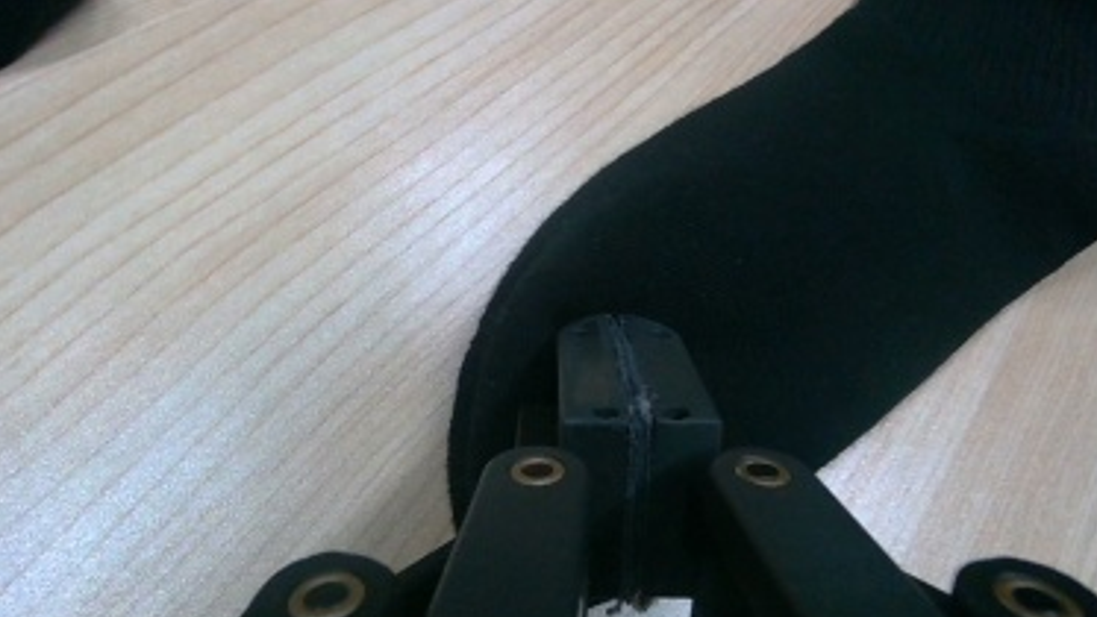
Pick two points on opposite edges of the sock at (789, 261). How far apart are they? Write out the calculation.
Real size ≈ 7.7 cm
Edges: (695, 116), (886, 409)
Size in pixels = √((886 - 695)² + (409 - 116)²) = 350 px
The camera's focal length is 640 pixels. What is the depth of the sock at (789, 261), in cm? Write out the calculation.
Distance from the camera = focal length · real size / size in pixels = 640 · 7.7 / 350 = 14.1 cm
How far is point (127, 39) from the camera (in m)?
0.131
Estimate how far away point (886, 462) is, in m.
0.121
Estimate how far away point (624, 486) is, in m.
0.077
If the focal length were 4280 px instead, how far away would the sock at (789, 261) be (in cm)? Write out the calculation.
Distance from the camera = focal length · real size / size in pixels = 4280 · 7.7 / 350 = 94.2 cm
